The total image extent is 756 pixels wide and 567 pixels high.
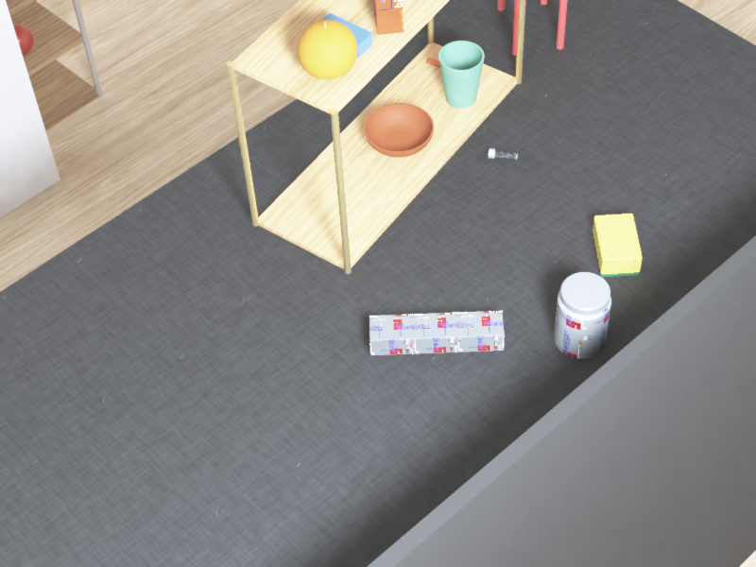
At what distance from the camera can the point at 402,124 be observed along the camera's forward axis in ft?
7.430

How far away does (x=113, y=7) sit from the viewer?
3955 millimetres

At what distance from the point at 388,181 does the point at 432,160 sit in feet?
0.268

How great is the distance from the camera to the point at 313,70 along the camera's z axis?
72.62 inches

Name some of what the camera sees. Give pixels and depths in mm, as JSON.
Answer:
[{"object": "bowl", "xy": [399, 129], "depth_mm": 2260}, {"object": "box", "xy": [437, 333], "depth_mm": 1969}]

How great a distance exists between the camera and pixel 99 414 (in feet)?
6.391

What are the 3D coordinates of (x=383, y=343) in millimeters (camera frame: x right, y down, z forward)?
(7, 84, 1971)

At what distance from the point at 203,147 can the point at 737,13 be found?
4.886ft

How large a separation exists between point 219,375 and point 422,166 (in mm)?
485

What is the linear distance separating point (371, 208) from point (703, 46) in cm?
65.8

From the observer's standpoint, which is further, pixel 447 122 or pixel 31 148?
pixel 31 148

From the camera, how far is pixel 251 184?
2.087 metres

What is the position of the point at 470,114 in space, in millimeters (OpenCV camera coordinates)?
(149, -272, 2282)

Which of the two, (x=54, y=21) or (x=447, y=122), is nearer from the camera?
(x=447, y=122)

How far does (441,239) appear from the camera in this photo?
2.125m

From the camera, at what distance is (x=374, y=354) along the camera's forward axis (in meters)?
1.991

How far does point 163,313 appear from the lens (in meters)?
2.056
